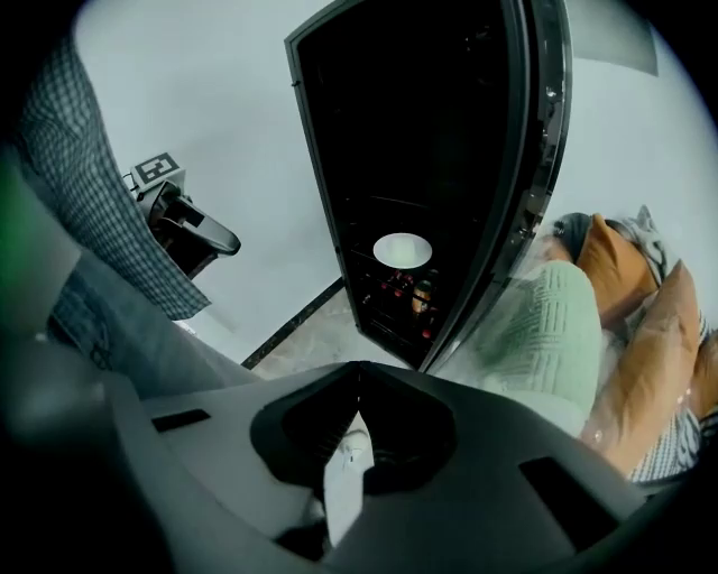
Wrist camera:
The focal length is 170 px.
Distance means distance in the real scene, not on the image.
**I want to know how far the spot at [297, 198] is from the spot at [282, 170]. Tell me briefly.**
Around 5 inches.

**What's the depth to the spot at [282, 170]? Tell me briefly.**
About 21 inches.

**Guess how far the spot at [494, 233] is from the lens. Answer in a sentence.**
It's about 5 inches away.

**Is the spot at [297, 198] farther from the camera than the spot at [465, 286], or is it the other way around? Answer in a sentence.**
I think the spot at [297, 198].

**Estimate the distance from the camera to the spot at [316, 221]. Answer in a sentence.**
That's 29 inches.

